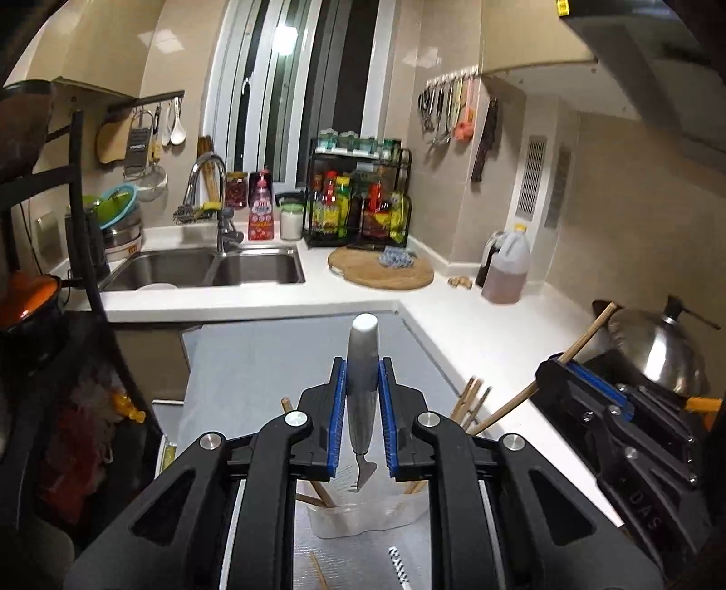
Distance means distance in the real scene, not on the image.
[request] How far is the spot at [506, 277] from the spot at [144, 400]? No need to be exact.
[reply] Around 1.17 metres
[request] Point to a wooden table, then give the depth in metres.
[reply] I'd need a view that shows the wooden table, and this one doesn't.
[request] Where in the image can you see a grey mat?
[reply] [254, 363]
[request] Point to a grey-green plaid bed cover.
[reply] I can't see the grey-green plaid bed cover here.
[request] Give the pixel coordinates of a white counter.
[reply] [477, 336]
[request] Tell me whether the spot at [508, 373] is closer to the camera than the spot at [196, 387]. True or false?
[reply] False
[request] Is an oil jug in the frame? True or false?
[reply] True
